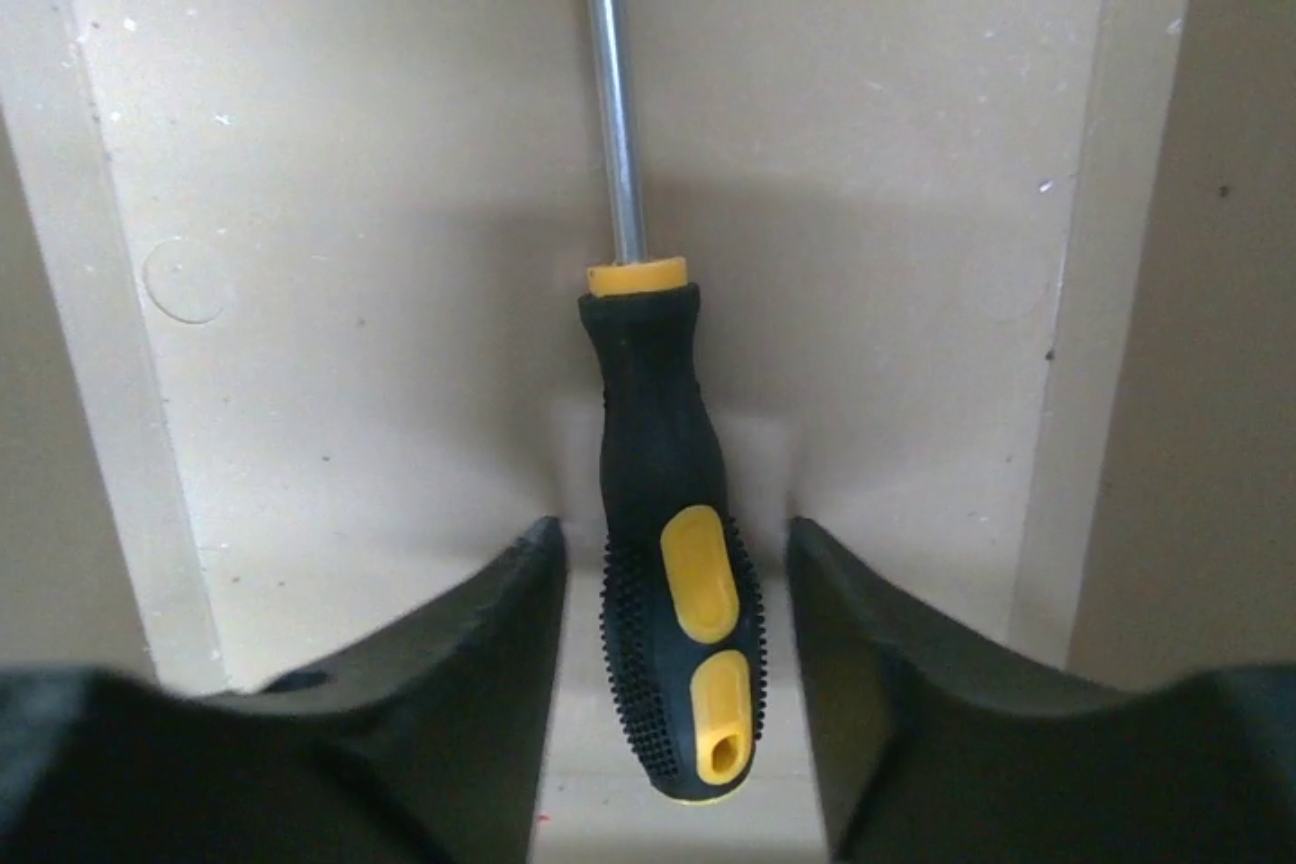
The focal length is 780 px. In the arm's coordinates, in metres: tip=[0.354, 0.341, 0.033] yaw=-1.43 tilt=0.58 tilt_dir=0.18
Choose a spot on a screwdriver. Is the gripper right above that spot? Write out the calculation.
Screwdriver: pixel (683, 612)
Spot straight below the gripper: (687, 525)
Gap right in the picture ≈ 0.000 m
Gap up in the picture ≈ -0.007 m
Picture right, in the arm's axes = (cos(yaw), sin(yaw)) = (cos(-1.43), sin(-1.43)) = (0.140, -0.990)
Picture up, in the arm's axes = (-sin(yaw), cos(yaw)) = (0.990, 0.140)
Move = gap right × picture right + gap up × picture up = 0.000 × (0.140, -0.990) + (-0.007) × (0.990, 0.140) = (-0.007, -0.001) m
Goal = tip + move = (0.354, 0.341) + (-0.007, -0.001) = (0.347, 0.340) m
Distance to move = √((-0.007)² + (-0.001)²) = 0.007 m
Lined up (within 0.02 m)? 0.007 < 0.02, so yes
